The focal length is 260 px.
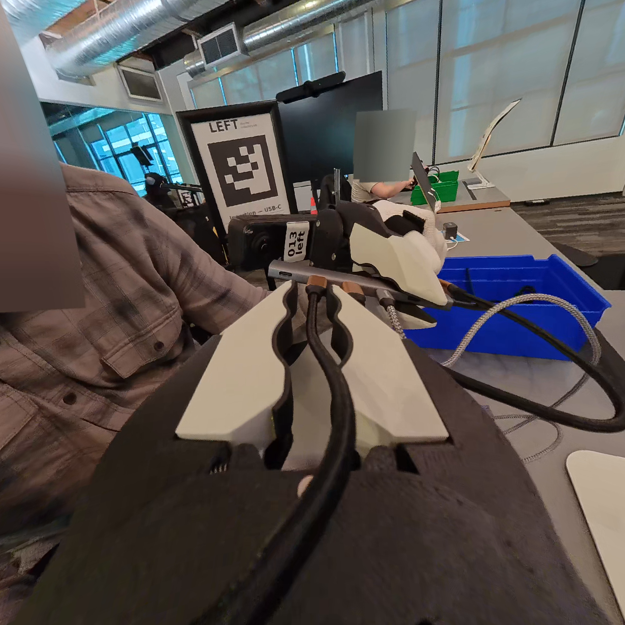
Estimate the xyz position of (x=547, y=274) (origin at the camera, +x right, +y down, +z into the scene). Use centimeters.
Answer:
(45.7, -7.3, 51.1)

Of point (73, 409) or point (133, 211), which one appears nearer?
point (73, 409)

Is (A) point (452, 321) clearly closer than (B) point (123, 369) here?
No

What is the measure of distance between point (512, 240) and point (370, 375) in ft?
4.197

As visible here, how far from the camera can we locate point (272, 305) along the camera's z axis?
11.1 cm

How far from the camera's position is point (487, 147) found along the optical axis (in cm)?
396.6

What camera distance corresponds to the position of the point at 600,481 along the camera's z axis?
25.9cm

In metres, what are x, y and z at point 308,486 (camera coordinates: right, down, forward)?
(-0.001, 0.034, 0.051)

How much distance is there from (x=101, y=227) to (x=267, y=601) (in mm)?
391

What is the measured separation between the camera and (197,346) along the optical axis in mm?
505

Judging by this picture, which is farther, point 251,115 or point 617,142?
point 617,142

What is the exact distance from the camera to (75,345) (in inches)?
11.36

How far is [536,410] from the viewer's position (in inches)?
4.43

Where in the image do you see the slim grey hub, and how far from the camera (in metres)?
(356, 280), 0.176 metres

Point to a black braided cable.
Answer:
[333,398]

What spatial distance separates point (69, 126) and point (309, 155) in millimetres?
4759

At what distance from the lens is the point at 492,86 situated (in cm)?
368.7

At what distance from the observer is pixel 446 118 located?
4026 millimetres

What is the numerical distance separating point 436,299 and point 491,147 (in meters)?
5.252
